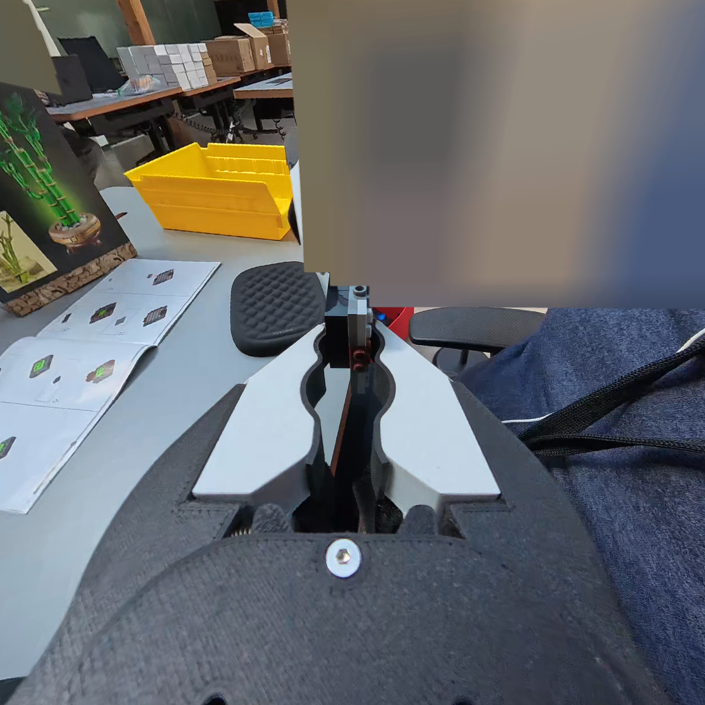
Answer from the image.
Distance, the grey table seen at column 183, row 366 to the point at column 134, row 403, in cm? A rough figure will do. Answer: 6 centimetres.
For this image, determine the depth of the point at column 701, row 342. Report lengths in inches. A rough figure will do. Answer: 5 inches.
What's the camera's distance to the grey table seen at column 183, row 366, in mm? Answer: 349 millimetres.
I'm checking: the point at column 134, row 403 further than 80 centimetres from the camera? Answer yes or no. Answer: No.
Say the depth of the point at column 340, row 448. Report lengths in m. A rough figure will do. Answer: 0.28 metres.
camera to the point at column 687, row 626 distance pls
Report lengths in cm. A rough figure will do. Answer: 10 centimetres.
